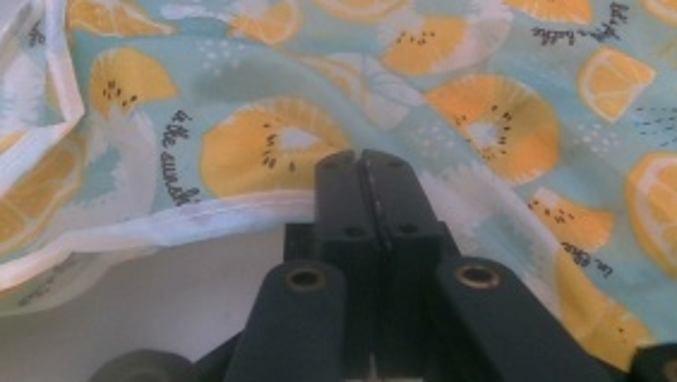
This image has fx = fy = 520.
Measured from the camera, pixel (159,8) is 185 millimetres away.
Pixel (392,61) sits 176 millimetres from the camera.
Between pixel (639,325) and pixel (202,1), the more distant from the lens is pixel (202,1).
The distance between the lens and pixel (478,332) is 62 millimetres.
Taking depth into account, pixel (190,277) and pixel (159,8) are 104 millimetres apart.
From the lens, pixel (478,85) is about 170 millimetres away.
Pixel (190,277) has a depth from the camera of 140 millimetres.
